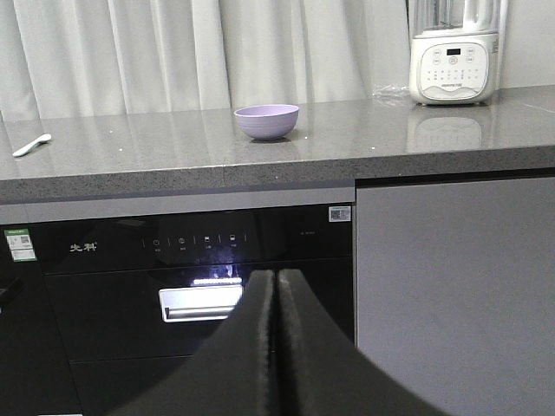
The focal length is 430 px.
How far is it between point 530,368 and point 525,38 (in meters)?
0.911

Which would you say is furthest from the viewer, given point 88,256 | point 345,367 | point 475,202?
point 88,256

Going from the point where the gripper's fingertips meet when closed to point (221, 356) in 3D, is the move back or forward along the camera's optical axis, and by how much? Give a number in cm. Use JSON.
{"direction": "back", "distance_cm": 4.5}

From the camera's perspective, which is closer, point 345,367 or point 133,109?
point 345,367

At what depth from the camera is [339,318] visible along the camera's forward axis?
865mm

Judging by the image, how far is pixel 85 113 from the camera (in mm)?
1370

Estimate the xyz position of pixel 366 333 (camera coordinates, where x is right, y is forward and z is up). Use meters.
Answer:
(0.179, 0.873, -0.276)

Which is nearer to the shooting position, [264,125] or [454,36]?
[264,125]

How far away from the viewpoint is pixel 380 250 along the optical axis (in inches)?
31.58

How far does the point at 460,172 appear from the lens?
73.0 cm

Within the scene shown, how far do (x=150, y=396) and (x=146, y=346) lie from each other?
911 mm

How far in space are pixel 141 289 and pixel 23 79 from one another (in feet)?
2.923

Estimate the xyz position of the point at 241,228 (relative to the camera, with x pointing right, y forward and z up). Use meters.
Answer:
(-0.066, 0.796, -0.060)

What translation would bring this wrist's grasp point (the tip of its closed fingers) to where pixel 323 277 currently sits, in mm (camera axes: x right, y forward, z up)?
(90, 711, -127)

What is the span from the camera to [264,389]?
0.067m

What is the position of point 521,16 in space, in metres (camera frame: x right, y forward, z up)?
(0.694, 1.236, 0.514)

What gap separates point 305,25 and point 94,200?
832 mm

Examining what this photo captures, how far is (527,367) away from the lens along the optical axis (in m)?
0.895

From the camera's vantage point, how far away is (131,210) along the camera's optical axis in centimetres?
78.2

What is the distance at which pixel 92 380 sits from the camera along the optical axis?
0.927 metres

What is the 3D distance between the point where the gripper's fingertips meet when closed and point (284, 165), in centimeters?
61.8

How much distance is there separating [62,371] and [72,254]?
0.285 m

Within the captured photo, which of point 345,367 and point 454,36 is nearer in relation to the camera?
point 345,367

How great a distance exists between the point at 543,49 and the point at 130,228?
1244 millimetres

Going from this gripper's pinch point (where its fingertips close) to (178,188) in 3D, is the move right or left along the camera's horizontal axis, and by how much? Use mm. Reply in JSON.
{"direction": "left", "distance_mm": 171}

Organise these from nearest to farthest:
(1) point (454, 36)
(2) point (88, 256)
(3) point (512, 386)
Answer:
(2) point (88, 256) < (3) point (512, 386) < (1) point (454, 36)

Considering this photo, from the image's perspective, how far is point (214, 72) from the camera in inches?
51.36
